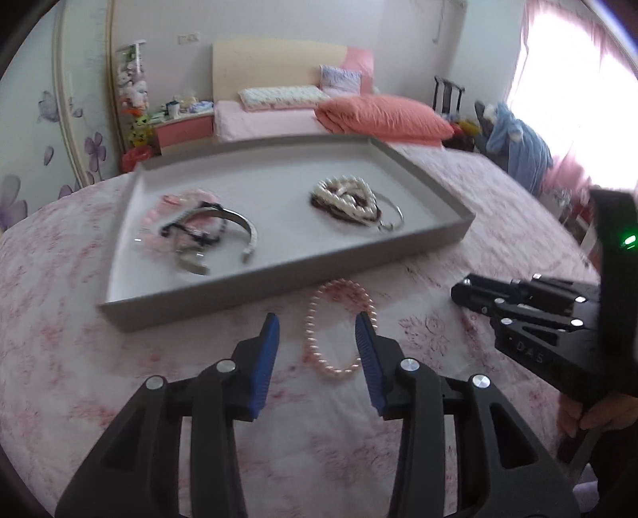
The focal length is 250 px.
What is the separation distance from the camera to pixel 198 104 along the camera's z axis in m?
1.45

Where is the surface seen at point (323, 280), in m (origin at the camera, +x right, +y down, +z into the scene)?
(0.004, 0.014, 0.170)

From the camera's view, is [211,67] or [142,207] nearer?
[142,207]

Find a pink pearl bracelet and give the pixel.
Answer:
(338, 327)

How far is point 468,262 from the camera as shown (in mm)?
210

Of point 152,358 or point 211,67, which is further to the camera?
point 211,67

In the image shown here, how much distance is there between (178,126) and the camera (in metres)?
1.36

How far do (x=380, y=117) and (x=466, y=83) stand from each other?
6.762 feet

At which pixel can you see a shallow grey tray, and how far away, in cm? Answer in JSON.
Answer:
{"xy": [279, 275], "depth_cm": 14.5}

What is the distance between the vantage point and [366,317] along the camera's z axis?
0.11 m

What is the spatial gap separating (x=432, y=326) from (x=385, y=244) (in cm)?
7.0

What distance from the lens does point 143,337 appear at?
12.7 centimetres

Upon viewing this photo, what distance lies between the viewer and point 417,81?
2112mm

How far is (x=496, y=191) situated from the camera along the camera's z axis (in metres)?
0.36

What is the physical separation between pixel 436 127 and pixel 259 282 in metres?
1.44

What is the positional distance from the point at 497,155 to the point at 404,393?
2.12m

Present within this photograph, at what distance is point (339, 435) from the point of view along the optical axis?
107mm

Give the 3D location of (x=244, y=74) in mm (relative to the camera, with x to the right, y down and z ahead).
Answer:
(-594, -1493, 1491)

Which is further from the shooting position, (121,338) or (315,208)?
(315,208)
